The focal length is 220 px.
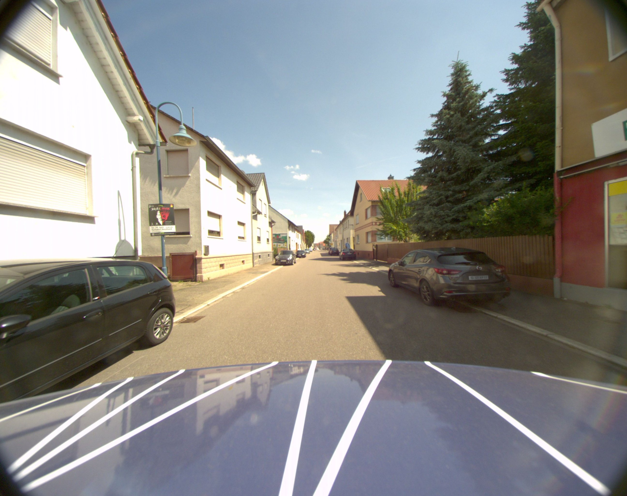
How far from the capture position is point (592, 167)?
4.86m

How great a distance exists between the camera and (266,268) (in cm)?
1859

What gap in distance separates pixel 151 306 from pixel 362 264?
17.5m

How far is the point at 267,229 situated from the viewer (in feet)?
79.5

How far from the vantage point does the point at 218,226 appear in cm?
1273

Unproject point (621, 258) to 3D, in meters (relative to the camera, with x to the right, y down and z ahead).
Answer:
(6.52, 0.17, 4.68)

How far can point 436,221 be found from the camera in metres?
9.32

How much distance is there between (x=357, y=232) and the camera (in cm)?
3178

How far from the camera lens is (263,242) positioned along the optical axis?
22336 mm

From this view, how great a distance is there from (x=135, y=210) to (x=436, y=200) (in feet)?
38.9

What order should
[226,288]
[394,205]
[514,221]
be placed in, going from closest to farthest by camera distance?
[514,221]
[226,288]
[394,205]

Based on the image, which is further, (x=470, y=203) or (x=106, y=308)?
(x=470, y=203)

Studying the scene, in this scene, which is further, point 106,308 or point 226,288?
point 226,288

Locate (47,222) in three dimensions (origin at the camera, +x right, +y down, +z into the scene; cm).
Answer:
(-544, -57, 448)

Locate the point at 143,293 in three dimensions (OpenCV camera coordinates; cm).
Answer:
(-278, 69, 357)

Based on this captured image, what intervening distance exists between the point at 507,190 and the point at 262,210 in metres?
18.9

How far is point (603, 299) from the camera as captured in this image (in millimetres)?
4742

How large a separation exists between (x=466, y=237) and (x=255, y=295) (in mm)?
8992

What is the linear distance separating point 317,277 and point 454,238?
6.71 meters

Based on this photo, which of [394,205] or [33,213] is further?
[394,205]

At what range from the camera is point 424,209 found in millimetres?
10693

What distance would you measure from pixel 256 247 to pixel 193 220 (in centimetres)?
938

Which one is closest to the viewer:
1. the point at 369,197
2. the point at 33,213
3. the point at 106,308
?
the point at 106,308
